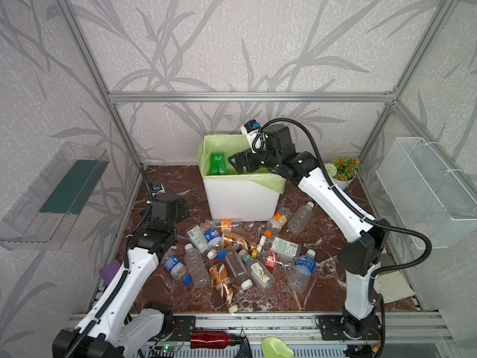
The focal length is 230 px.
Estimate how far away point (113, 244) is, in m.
1.00
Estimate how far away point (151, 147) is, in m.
1.20
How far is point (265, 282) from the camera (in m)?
0.80
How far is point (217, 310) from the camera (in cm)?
79.1
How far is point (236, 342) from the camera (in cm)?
70.2
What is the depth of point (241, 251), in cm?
88.7
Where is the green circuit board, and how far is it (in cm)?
(168, 349), 71.6 cm
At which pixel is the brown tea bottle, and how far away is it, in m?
(229, 238), 0.898 m
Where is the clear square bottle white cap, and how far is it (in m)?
(237, 265), 0.816 m
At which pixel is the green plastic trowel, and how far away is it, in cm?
(270, 347), 71.5 cm
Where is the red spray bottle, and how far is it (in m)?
(199, 340), 0.685 m
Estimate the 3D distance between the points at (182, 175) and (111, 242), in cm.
44.3
